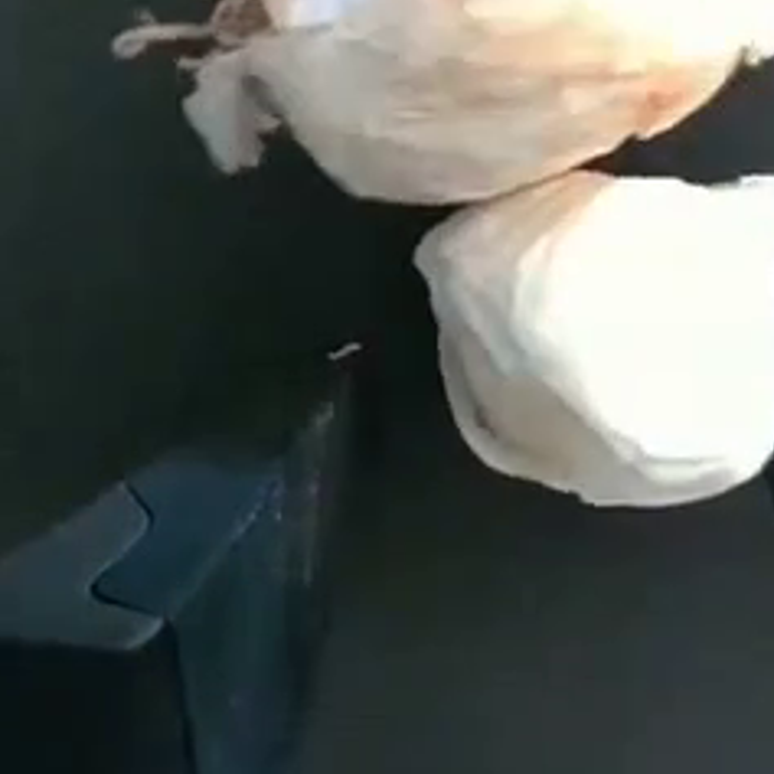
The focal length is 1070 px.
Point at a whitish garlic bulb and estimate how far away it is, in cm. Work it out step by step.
Pixel: (609, 279)
Edges: (624, 504), (629, 181)
Apparent span = √((629 − 624)² + (504 − 181)²) = 323 px
True span ≈ 2.6 cm
Depth = focal length × true span / apparent span = 1070 × 2.6 / 323 = 8.6 cm
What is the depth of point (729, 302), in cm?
8.5
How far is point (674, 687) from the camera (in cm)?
12.7
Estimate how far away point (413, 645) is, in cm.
12.4
